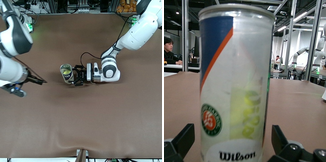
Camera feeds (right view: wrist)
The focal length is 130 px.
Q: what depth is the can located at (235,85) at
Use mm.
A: 107 mm.
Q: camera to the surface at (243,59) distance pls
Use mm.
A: 103 mm.
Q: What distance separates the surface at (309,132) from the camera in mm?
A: 338 mm.
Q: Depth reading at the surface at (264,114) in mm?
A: 130 mm.
